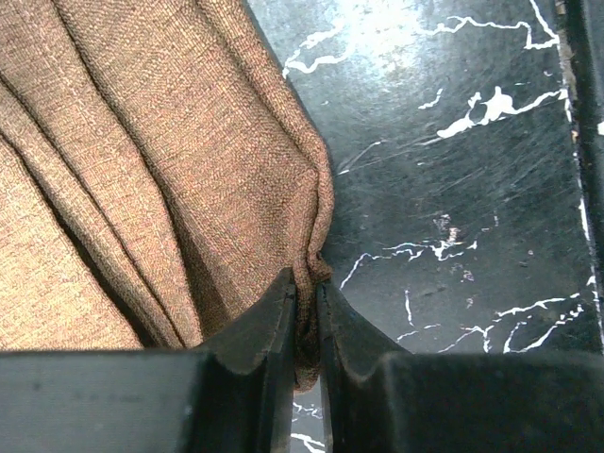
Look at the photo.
depth at the napkin at (109, 142) ... 13.7 centimeters.
the surface at (384, 228) observed depth ... 15.0 centimeters.
the metal rail at (584, 189) or the surface at (344, 349) in front ... The surface at (344, 349).
the surface at (400, 288) distance from lens ... 15.7 centimeters.
camera depth of the surface at (564, 336) ... 16.4 centimeters.
